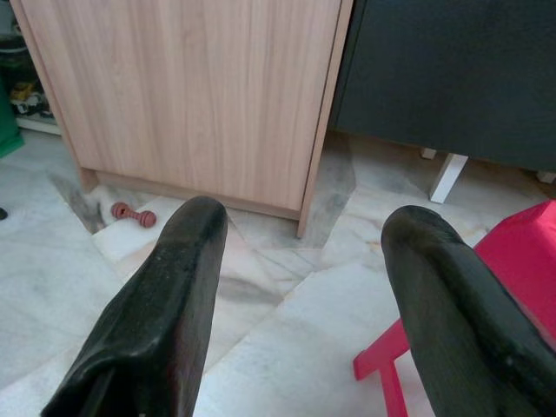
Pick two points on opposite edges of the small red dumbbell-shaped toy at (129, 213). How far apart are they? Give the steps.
Actual size ≈ 11.3 cm
Endpoints: (111, 208), (156, 222)
Apparent size = √((156 - 111)² + (222 - 208)²) = 47 px
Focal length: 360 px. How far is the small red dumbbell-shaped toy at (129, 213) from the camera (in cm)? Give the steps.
Distance from the camera = focal length × actual size / apparent size = 360 × 11.3 / 47 = 86.6 cm
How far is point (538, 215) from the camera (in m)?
0.318
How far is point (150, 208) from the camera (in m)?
0.871
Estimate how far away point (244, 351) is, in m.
0.640
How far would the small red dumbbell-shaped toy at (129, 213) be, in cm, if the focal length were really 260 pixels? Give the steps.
Distance from the camera = focal length × actual size / apparent size = 260 × 11.3 / 47 = 62.5 cm
